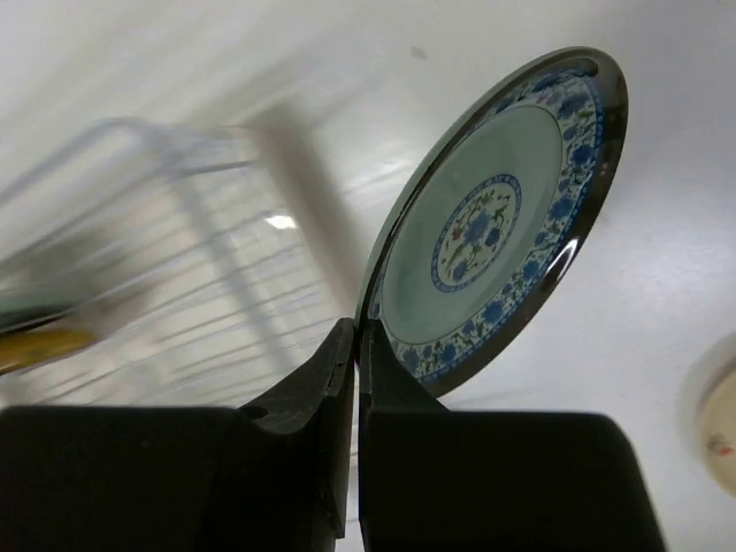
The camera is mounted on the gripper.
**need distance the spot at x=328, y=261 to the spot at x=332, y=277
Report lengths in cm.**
1.2 centimeters

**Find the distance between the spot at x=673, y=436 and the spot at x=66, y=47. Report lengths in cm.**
53.9 centimeters

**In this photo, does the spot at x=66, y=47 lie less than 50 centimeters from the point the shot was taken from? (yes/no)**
Yes

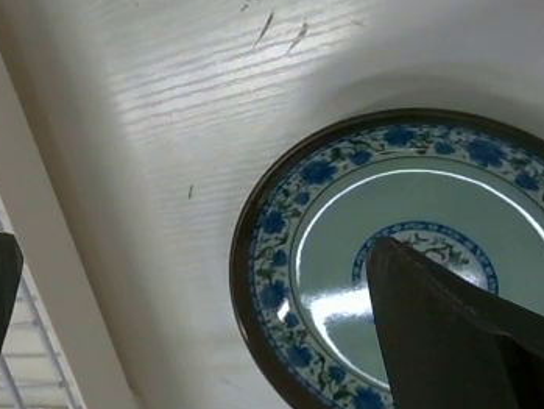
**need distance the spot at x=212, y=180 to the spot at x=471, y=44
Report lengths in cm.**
11.5 centimeters

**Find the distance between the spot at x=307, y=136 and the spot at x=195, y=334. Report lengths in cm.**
11.6 centimeters

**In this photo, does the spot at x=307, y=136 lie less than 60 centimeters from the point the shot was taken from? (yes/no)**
Yes

